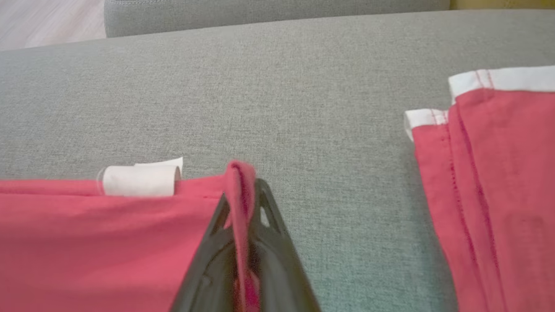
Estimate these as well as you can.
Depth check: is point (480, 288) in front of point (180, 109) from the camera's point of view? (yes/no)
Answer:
Yes
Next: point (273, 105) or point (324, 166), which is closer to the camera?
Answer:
point (324, 166)
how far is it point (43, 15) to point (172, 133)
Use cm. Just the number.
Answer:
151.3
